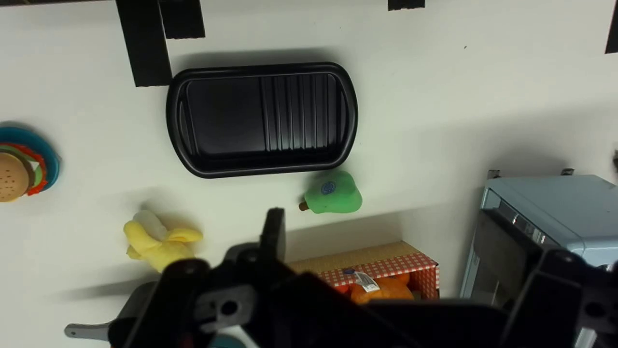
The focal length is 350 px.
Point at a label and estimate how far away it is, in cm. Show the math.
Position in the image: (365, 282)
Endpoints: (354, 272), (375, 290)
Size in the image = √((375 - 354)² + (290 - 272)²) = 28 px
True size ≈ 3.9 cm
Distance = focal length × true size / size in the image = 350 × 3.9 / 28 = 48.8 cm
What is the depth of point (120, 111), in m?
0.481
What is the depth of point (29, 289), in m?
0.582
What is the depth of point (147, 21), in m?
0.439
